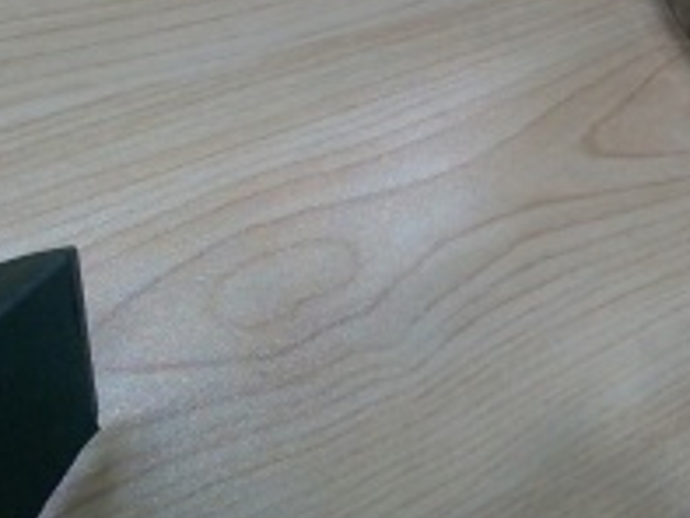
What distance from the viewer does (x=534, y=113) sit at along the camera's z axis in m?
0.15

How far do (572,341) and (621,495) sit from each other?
0.03 metres

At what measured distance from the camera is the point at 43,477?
0.261 ft

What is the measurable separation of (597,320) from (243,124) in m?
0.07

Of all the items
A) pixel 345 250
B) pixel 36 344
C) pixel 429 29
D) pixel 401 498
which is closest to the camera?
pixel 36 344

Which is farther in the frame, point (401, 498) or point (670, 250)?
point (670, 250)

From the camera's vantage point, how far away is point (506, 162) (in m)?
0.14

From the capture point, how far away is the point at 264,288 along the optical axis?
12.0cm

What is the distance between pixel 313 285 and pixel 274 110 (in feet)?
0.12

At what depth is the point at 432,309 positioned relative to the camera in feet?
0.40

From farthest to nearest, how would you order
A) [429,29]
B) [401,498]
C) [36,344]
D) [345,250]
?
[429,29] > [345,250] > [401,498] > [36,344]

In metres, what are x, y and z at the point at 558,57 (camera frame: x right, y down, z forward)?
(0.045, -0.042, 0.157)

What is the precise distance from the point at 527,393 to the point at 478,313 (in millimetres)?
15

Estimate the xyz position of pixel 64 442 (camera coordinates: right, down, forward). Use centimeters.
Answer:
(-3.0, 2.0, 8.3)

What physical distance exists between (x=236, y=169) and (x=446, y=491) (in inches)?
2.51

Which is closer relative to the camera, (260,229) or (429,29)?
(260,229)

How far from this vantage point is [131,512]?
100 mm

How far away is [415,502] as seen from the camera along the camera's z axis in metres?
0.10

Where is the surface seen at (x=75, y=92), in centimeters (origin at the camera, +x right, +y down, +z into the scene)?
(-4.7, -2.9, 13.7)

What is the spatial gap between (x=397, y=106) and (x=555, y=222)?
0.122 feet

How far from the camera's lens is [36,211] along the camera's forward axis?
123 millimetres

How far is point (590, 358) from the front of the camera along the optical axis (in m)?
0.12

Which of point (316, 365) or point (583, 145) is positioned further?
point (583, 145)
